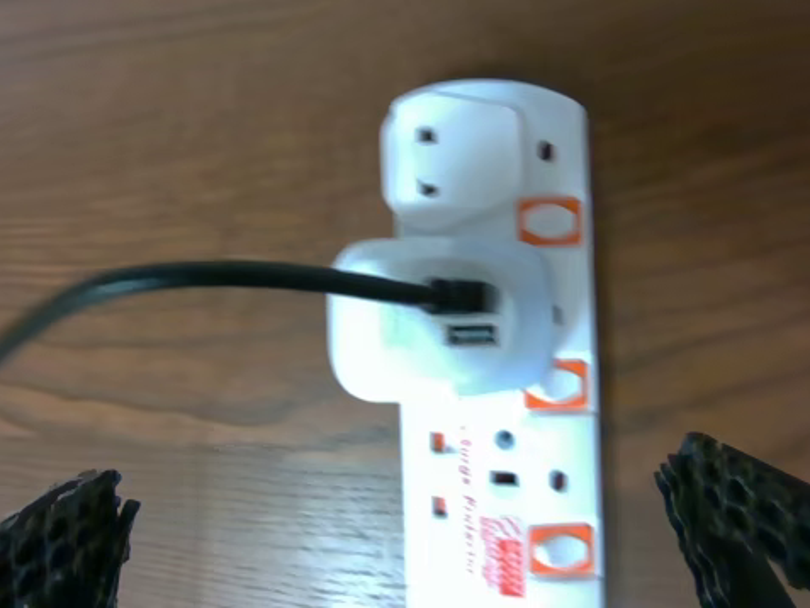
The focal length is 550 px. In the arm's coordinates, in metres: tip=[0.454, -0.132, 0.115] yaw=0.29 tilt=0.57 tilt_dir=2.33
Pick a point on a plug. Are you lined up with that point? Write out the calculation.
Plug: pixel (405, 350)
Going straight down, the gripper lands at: (453, 421)
Error right in the picture ≈ -0.009 m
Error up in the picture ≈ 0.026 m
Picture right, in the arm's axes = (cos(yaw), sin(yaw)) = (cos(0.29), sin(0.29)) = (0.958, 0.286)
Picture up, in the arm's axes = (-sin(yaw), cos(yaw)) = (-0.286, 0.958)
Move = error right × picture right + error up × picture up = -0.009 × (0.958, 0.286) + 0.026 × (-0.286, 0.958) = (-0.016, 0.022) m
Target = tip + move = (0.454, -0.132) + (-0.016, 0.022) = (0.438, -0.110) m
Length of the move = √((-0.016)² + 0.022²) = 0.027 m
Lined up (within 0.02 m)? 0.027 ≥ 0.02, so no
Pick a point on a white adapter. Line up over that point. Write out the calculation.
White adapter: pixel (484, 138)
Going straight down, the gripper lands at: (453, 421)
Error right in the picture ≈ 0.013 m
Error up in the picture ≈ 0.096 m
Picture right, in the arm's axes = (cos(yaw), sin(yaw)) = (cos(0.29), sin(0.29)) = (0.958, 0.286)
Picture up, in the arm's axes = (-sin(yaw), cos(yaw)) = (-0.286, 0.958)
Move = error right × picture right + error up × picture up = 0.013 × (0.958, 0.286) + 0.096 × (-0.286, 0.958) = (-0.015, 0.096) m
Target = tip + move = (0.454, -0.132) + (-0.015, 0.096) = (0.439, -0.036) m
Length of the move = √((-0.015)² + 0.096²) = 0.097 m
Already lined up (within 0.02 m)? 0.097 ≥ 0.02, so no
